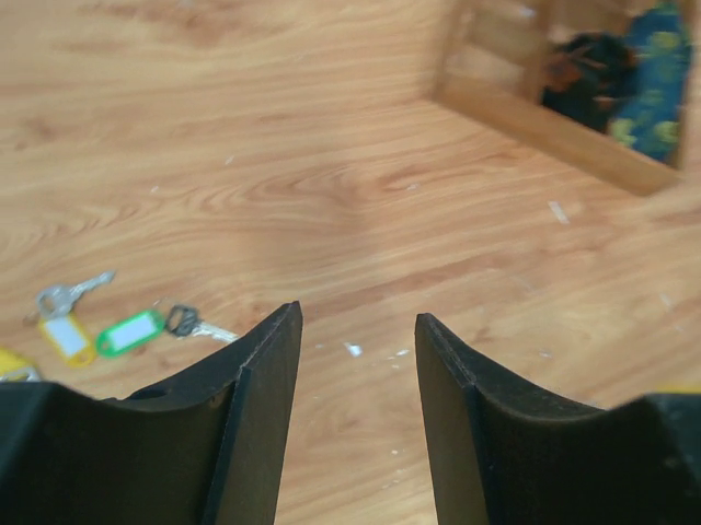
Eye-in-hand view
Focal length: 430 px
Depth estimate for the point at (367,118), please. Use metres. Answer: Its depth is about 0.407 m.
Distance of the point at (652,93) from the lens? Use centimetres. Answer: 42.9 cm.
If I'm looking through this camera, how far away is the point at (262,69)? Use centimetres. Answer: Approximately 39.4 cm.
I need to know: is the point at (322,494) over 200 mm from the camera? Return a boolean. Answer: True
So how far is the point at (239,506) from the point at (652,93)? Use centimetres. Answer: The distance is about 52.4 cm.
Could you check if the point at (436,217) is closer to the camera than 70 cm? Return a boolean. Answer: True
